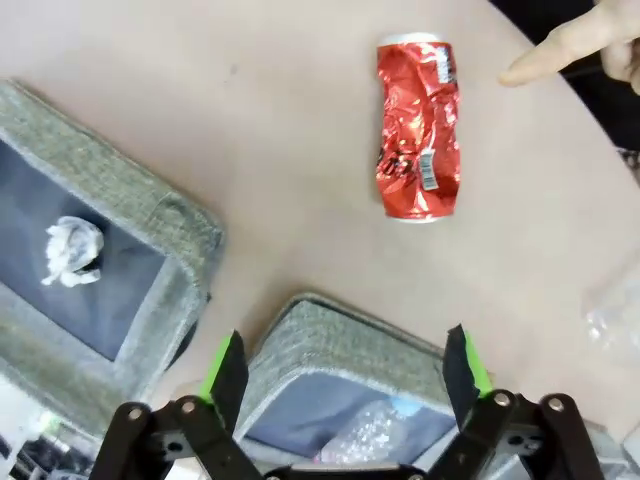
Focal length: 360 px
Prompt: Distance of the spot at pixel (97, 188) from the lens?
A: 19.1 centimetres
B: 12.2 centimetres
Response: A: 19.1 centimetres

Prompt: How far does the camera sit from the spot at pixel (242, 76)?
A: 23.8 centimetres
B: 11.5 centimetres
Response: A: 23.8 centimetres

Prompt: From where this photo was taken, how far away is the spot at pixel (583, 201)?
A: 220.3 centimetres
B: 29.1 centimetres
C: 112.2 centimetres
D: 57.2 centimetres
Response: B: 29.1 centimetres

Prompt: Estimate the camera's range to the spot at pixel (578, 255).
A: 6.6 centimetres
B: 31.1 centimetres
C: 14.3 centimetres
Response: B: 31.1 centimetres

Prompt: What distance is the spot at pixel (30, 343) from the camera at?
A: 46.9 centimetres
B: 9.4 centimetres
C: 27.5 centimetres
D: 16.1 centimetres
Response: C: 27.5 centimetres

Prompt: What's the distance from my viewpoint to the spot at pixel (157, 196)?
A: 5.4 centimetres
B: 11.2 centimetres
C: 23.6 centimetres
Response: C: 23.6 centimetres

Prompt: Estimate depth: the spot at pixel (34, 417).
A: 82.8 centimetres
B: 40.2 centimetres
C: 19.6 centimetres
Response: B: 40.2 centimetres

